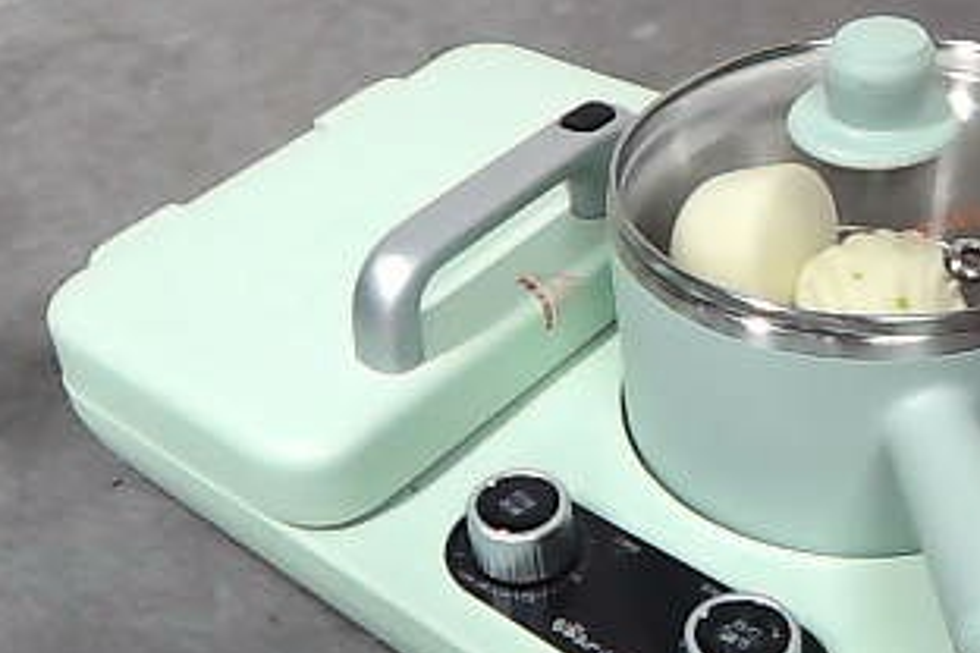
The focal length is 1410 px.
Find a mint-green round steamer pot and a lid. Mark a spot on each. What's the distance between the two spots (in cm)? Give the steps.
Mint-green round steamer pot: pixel (818, 431), depth ≈ 40.3 cm
Lid: pixel (962, 142), depth ≈ 44.0 cm
Gap across the image ≈ 10.5 cm
Depth gap = 44.0 - 40.3 = 3.7 cm
Straight-line distance = sqrt(gap across the image^2 + depth gap^2) = sqrt(10.5^2 + 3.7^2) = 11.1 cm
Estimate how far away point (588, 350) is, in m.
0.523
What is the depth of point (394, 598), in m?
0.446
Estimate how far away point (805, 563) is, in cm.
43.5
